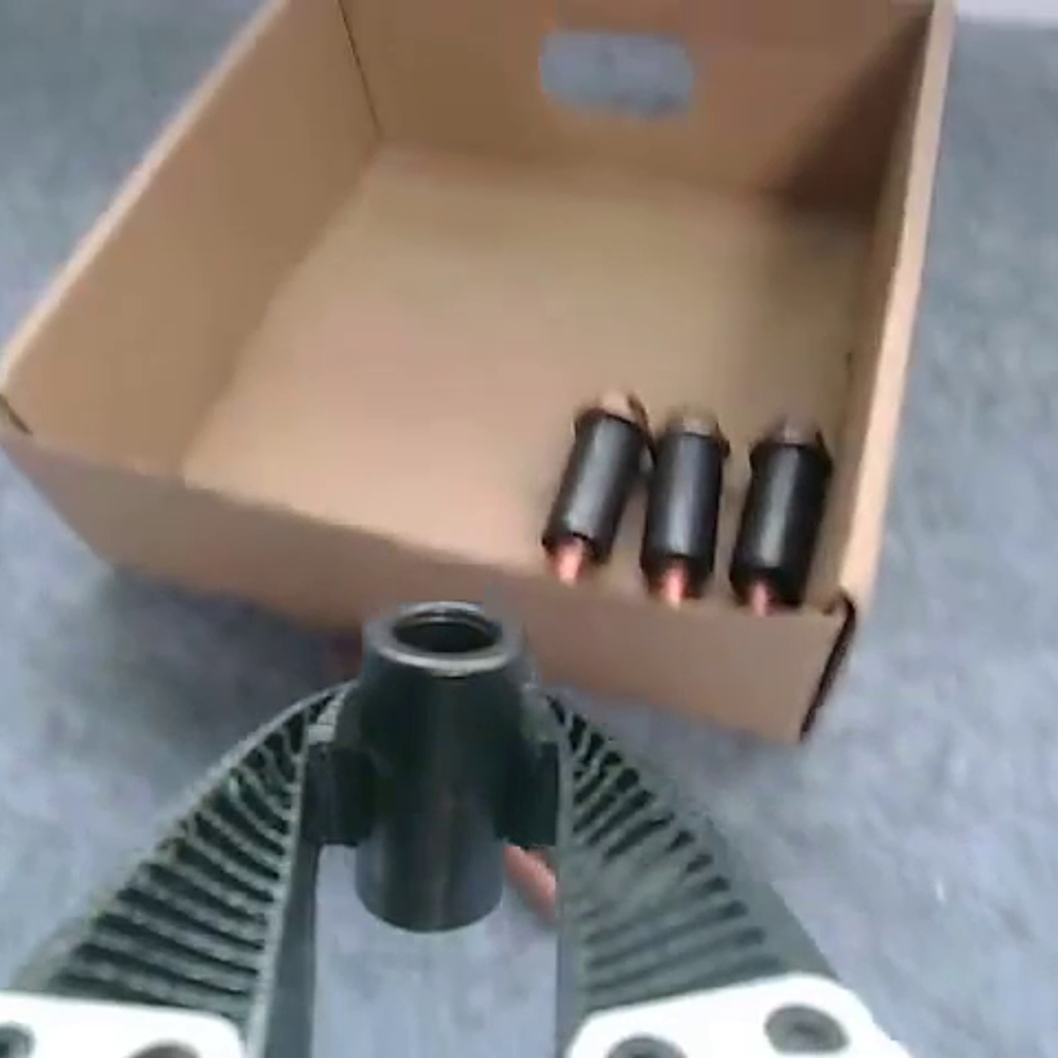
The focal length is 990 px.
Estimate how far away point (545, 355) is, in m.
0.29
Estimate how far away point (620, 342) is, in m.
0.29
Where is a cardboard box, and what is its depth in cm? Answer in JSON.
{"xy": [296, 386], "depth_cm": 29.3}
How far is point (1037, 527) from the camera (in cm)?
25.2
